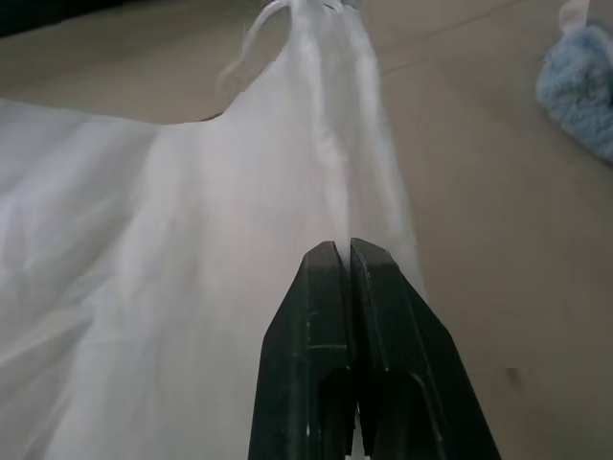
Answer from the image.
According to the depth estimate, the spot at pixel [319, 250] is 8.7 centimeters from the camera.
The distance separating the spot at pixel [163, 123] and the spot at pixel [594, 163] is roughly 29.3 centimeters.
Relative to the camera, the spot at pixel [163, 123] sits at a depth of 21.3 centimeters.
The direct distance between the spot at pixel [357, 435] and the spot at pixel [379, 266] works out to 3.1 centimeters.
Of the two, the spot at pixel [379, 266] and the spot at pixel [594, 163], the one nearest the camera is the spot at pixel [379, 266].
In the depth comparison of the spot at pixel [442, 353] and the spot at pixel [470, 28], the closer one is the spot at pixel [442, 353].
